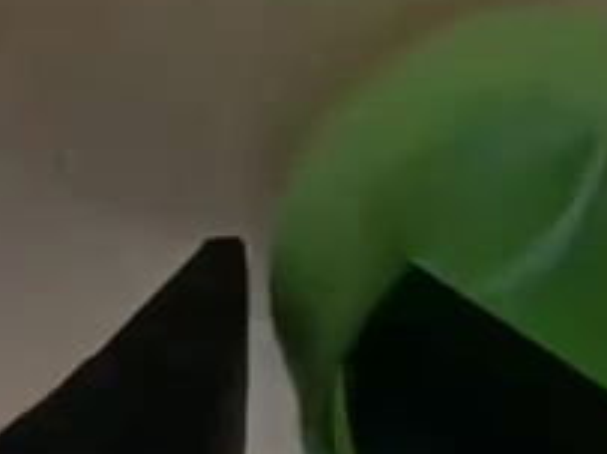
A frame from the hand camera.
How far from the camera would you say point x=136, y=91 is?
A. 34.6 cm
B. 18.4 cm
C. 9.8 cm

C

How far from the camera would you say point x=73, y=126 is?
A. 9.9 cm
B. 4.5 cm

A

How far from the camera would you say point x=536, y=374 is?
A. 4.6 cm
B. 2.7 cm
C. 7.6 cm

C

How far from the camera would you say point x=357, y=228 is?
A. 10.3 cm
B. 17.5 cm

A

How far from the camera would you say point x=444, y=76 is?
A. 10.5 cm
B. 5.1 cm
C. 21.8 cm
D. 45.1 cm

A

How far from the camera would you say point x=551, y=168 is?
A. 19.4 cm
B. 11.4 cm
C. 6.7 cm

B

